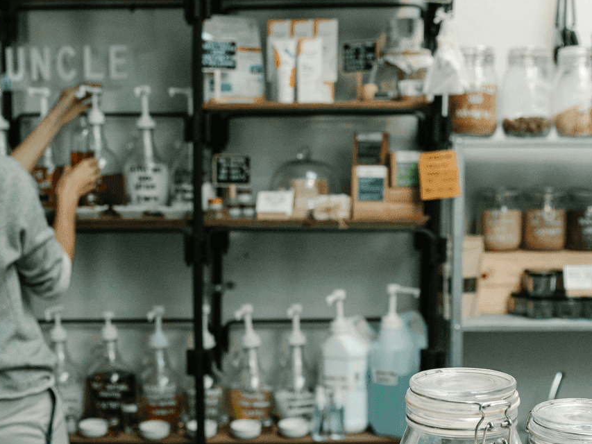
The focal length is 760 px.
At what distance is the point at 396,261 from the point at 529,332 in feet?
1.79

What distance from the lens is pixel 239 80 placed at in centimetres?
241

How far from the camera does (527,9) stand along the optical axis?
2.63m

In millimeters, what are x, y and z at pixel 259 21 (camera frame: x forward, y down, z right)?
(2657, -679, -122)

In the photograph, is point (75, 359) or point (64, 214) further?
point (75, 359)

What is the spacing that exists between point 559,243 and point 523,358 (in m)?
0.51

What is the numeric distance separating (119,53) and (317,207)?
92cm

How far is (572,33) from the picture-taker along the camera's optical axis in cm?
251

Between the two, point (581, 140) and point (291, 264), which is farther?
point (291, 264)

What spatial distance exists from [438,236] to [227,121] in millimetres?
823

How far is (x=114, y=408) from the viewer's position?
2447mm

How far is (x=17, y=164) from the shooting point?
67.4 inches

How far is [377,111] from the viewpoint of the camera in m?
2.36

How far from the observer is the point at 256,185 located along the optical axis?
272 centimetres

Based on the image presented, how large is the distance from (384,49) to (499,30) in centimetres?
52

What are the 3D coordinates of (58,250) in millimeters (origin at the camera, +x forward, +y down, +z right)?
(1756, 66, -535)

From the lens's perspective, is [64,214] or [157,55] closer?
[64,214]

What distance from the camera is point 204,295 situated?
2.43 meters

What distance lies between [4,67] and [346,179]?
1.23 m

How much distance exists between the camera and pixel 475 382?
66 cm

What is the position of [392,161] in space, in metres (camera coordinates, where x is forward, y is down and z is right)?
(2.38, -0.19, 0.30)
